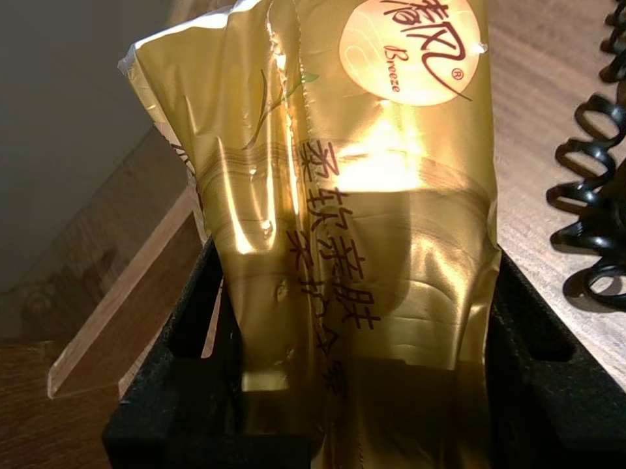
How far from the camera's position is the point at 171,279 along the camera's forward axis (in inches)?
10.49

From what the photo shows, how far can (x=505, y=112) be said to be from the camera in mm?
183

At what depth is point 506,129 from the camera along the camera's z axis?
0.599ft

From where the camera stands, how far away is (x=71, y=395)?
26.7cm

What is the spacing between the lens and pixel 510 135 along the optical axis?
18.2cm

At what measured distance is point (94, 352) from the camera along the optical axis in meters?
0.260

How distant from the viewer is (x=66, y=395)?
10.36 inches
